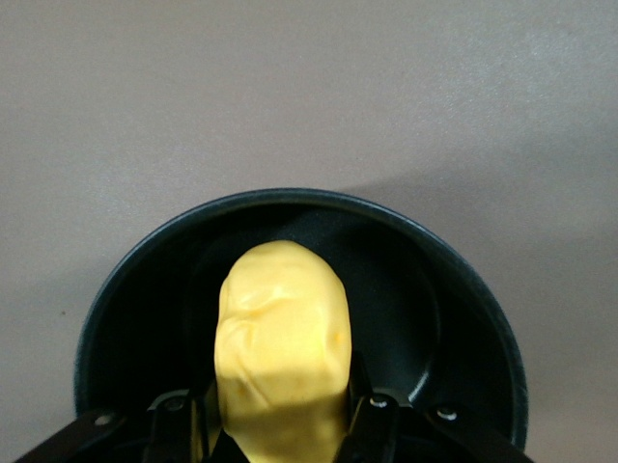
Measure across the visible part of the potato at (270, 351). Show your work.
Real size ≈ 4.4 cm
Endpoints: (214, 351), (351, 351)
Size in the image = 351 − 214 = 137 px
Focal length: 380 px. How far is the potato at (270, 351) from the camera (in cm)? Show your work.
Distance from the camera = focal length × real size ÷ size in the image = 380 × 4.4 ÷ 137 = 12.2 cm
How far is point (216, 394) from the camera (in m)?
0.131
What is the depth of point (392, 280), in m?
0.191
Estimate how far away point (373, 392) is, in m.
0.122
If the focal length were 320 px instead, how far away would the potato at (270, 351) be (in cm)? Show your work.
Distance from the camera = focal length × real size ÷ size in the image = 320 × 4.4 ÷ 137 = 10.3 cm
